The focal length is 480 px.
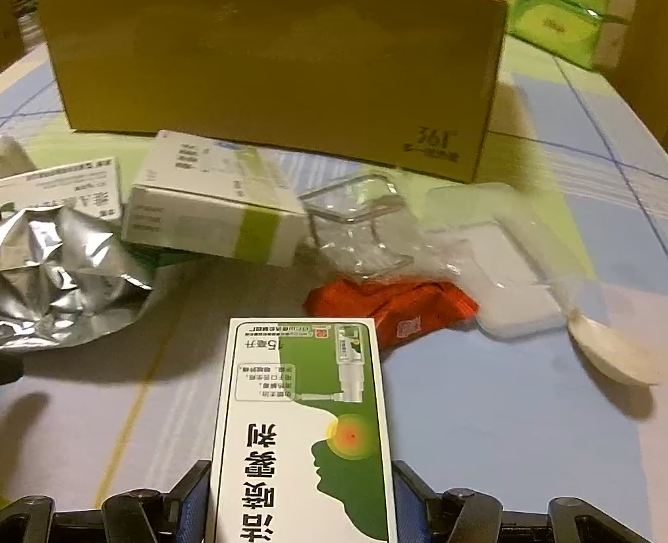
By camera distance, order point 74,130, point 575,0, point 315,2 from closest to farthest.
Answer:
point 315,2 < point 74,130 < point 575,0

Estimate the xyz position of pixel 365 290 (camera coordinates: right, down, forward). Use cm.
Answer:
(1.3, 0.8, 21.0)

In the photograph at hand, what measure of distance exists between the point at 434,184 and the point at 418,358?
14.2 cm

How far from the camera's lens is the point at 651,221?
0.996 ft

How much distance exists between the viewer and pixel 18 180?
0.725 feet

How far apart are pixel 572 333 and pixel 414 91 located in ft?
0.53

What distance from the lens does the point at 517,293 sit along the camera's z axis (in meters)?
0.23

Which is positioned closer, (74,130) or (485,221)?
(485,221)

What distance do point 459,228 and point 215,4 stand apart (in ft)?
0.64

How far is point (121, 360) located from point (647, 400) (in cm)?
24.0

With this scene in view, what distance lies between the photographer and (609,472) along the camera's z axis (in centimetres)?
16.4

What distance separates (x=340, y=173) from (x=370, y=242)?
0.10m

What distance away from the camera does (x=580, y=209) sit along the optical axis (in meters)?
0.30

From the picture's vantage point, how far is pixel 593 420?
0.18 metres

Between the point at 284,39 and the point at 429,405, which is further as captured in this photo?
the point at 284,39

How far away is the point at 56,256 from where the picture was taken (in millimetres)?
183

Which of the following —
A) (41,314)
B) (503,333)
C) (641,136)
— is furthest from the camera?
(641,136)

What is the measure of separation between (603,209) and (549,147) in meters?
0.08

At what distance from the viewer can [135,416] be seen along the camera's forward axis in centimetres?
17.2

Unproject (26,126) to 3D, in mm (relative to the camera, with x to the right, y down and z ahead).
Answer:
(-274, -144, 372)

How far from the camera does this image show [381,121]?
29.8cm

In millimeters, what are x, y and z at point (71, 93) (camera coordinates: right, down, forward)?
(-201, -149, 330)

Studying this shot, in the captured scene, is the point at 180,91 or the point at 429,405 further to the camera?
the point at 180,91
